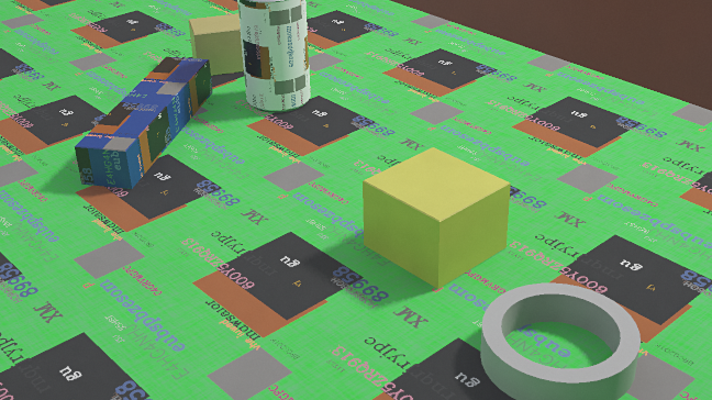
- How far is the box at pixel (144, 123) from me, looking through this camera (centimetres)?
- 84.6 centimeters
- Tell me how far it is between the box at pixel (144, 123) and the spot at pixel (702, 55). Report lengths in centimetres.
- 73.9 centimeters
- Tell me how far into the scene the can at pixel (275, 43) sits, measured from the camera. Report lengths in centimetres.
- 90.4 centimeters
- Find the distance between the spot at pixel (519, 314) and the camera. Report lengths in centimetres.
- 64.2 centimeters
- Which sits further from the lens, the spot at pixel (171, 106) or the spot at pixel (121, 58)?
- the spot at pixel (121, 58)
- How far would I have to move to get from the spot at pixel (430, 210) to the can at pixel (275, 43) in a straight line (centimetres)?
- 31.2 centimeters
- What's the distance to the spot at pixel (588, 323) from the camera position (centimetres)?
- 64.1 centimeters
